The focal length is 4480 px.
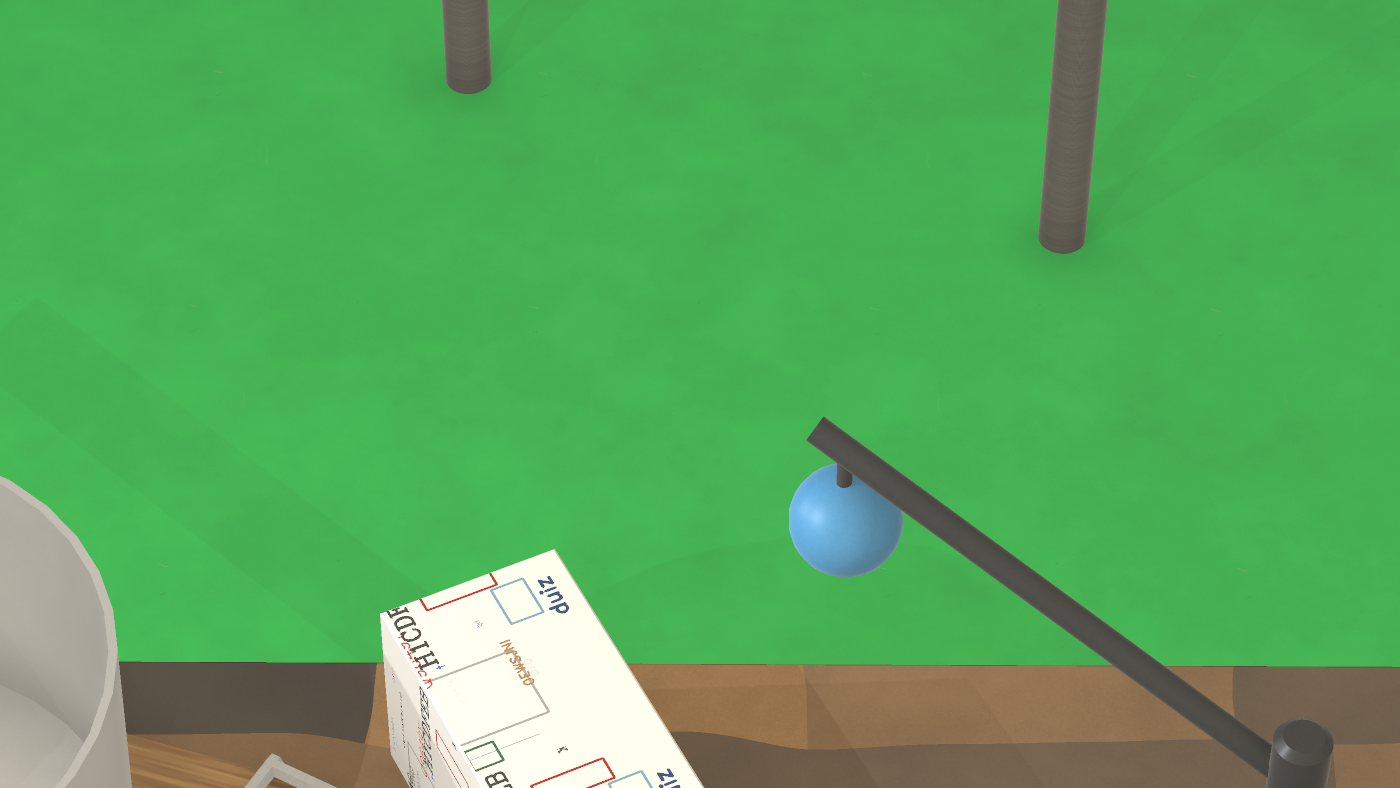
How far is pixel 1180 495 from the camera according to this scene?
2.507 meters

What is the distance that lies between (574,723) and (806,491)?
17.98 inches

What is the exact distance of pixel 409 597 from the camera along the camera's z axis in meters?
2.455

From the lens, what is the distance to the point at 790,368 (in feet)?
8.438

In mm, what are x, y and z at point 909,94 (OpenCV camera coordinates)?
(128, -182, 2727)

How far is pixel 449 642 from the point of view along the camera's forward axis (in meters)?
1.494

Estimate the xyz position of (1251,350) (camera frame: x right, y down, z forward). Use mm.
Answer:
(318, -25, 2583)

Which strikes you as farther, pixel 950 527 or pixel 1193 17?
pixel 1193 17

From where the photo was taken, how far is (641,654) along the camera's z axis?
7.965 ft

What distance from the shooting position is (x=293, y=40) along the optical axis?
108.59 inches

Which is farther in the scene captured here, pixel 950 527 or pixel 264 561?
pixel 264 561

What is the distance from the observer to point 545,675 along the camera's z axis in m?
1.484

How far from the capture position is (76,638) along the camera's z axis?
151.4cm

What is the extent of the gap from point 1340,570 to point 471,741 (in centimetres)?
109.2

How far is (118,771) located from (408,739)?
4.48 inches

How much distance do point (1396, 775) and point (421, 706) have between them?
0.342m

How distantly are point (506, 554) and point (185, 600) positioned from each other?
0.178 metres

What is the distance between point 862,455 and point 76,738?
24.10 inches

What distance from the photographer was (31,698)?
1571mm

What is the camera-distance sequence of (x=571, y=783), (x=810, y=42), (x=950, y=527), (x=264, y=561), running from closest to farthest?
(x=950, y=527)
(x=571, y=783)
(x=264, y=561)
(x=810, y=42)

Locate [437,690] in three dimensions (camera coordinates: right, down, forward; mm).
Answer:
(-87, 98, 1480)

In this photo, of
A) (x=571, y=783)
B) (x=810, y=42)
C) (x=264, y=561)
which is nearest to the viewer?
(x=571, y=783)

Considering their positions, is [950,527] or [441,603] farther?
[441,603]
